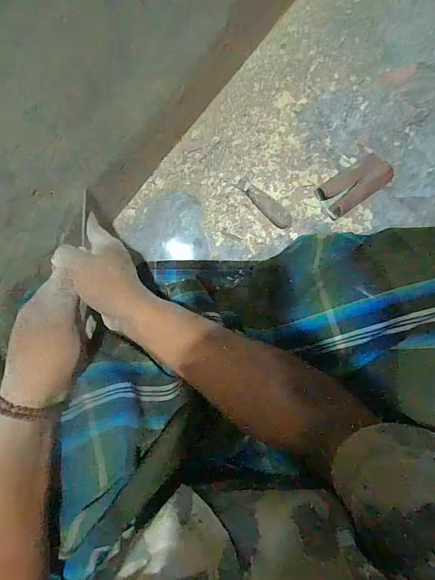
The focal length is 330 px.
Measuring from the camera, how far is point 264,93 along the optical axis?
0.517 metres

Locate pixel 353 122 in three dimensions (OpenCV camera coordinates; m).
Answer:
(0.213, -0.263, 0.512)

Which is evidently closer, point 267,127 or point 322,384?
point 322,384

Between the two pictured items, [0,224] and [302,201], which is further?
[302,201]

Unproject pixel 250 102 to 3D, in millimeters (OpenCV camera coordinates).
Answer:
(53, -298, 517)

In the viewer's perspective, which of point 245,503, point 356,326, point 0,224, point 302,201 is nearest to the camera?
point 245,503

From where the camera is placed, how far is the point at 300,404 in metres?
0.313

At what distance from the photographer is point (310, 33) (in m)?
0.515

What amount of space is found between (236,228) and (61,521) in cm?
41.5

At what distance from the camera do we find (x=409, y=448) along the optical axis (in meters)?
0.245

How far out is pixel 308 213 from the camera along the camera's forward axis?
1.681 feet

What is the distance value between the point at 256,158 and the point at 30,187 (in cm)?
33.2

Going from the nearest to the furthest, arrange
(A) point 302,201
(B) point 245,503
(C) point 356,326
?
1. (B) point 245,503
2. (C) point 356,326
3. (A) point 302,201

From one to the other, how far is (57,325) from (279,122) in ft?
1.453

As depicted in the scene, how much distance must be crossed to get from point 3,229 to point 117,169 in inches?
6.68

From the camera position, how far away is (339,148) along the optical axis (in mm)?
512

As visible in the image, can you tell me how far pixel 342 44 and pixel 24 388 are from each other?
64.0 cm

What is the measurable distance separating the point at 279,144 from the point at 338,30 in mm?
207

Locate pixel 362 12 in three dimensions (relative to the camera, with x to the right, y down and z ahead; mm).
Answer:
(232, -445, 519)

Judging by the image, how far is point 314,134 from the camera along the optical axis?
20.24 inches

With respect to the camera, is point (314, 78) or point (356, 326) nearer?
point (356, 326)

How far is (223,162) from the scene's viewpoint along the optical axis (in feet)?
1.675

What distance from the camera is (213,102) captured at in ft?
1.692
